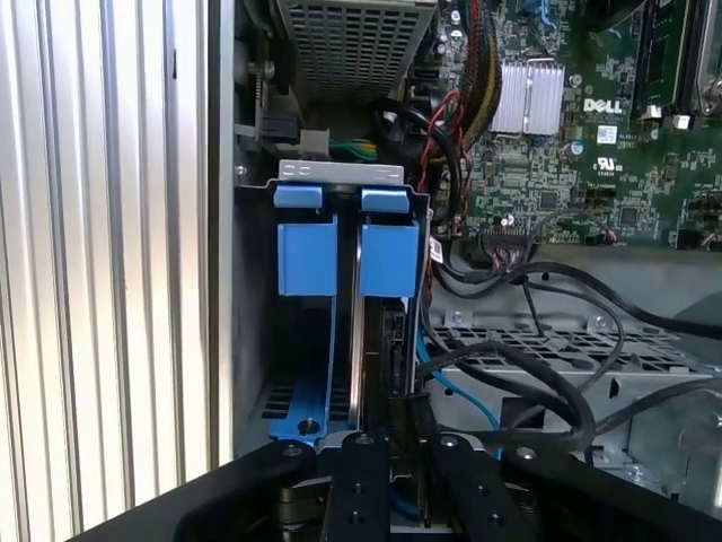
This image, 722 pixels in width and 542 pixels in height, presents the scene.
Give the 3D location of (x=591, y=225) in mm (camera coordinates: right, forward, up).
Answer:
(159, 306, 36)

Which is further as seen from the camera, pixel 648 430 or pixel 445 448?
pixel 648 430

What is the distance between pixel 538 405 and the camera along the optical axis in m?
0.229

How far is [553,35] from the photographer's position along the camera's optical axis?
28.4cm

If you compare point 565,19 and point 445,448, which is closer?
point 445,448

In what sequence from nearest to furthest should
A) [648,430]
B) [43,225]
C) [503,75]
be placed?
[648,430] → [503,75] → [43,225]

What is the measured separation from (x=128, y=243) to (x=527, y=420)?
10.98 inches

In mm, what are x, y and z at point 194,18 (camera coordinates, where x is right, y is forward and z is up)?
(-111, 296, 173)

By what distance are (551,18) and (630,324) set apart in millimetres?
215

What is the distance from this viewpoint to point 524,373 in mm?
229

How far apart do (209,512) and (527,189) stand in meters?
0.276

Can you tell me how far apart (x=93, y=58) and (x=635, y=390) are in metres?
0.387

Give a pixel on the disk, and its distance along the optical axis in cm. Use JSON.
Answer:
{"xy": [307, 258], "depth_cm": 16.2}

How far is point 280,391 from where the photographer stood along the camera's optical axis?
24.6cm

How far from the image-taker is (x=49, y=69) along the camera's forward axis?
0.954 feet

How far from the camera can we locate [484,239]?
0.983ft

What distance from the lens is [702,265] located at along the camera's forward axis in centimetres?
32.5

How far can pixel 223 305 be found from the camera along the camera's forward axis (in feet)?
0.493
